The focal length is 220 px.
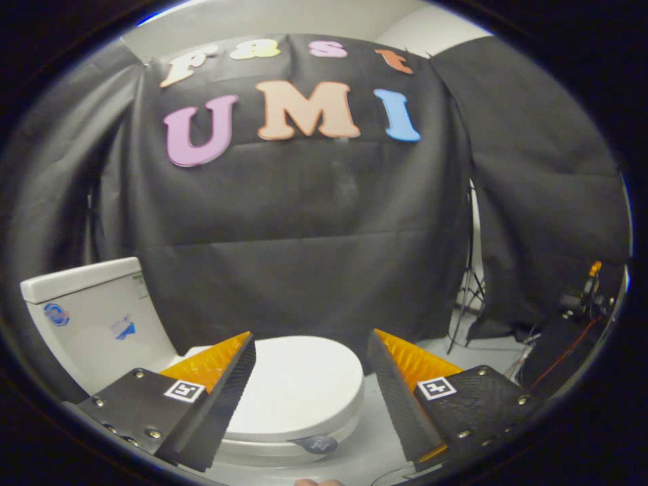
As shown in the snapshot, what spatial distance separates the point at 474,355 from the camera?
0.661m

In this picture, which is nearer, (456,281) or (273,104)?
(273,104)

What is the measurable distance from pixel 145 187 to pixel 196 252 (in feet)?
1.240

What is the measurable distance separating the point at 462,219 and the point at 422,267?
298 mm

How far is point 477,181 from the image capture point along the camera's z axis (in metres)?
0.796

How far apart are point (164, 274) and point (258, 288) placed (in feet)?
1.208

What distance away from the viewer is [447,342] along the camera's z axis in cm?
82.6

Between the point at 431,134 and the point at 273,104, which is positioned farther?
the point at 431,134

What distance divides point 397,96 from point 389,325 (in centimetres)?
107.2

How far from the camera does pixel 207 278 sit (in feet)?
2.195

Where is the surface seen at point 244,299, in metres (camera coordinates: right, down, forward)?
(-0.267, 0.215, 0.685)

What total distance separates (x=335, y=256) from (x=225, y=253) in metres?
0.357

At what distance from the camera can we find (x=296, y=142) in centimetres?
67.6

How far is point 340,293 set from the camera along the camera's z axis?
2.338 ft

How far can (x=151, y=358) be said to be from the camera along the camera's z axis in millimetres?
318

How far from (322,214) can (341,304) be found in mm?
342

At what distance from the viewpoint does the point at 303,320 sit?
0.706m

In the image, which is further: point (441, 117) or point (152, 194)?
point (441, 117)

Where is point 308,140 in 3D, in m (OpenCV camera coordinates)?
(-0.050, -0.403, 0.680)

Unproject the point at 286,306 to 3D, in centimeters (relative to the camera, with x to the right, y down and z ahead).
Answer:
(-12.3, 23.9, 69.9)

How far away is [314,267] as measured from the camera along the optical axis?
0.703 metres
